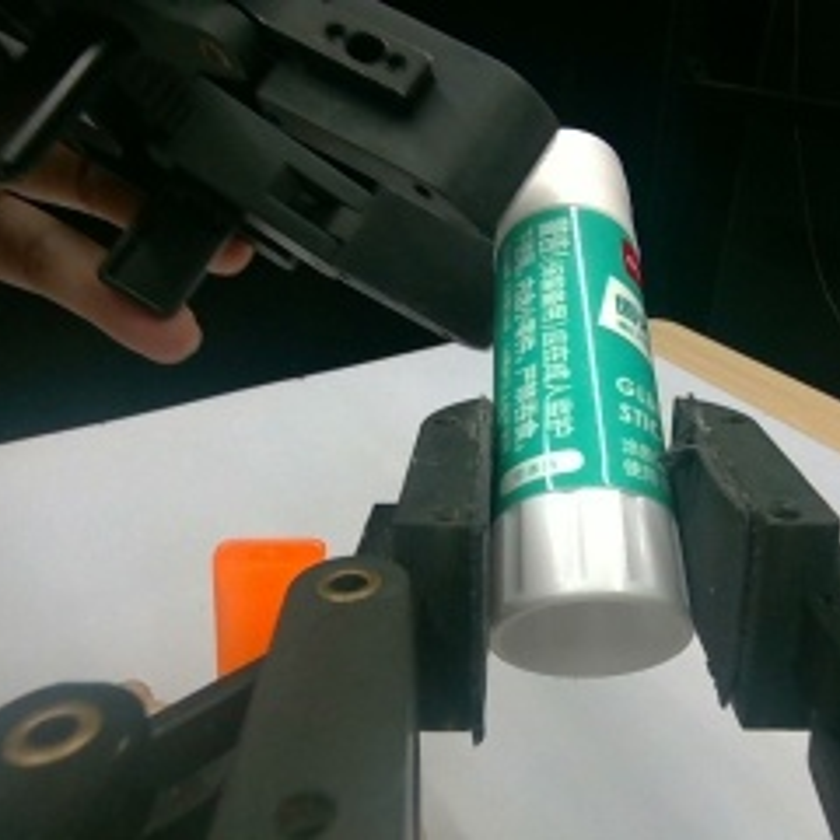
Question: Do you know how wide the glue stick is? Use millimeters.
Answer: Around 20 millimeters, I'd say.

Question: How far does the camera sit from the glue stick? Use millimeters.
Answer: About 77 millimeters.

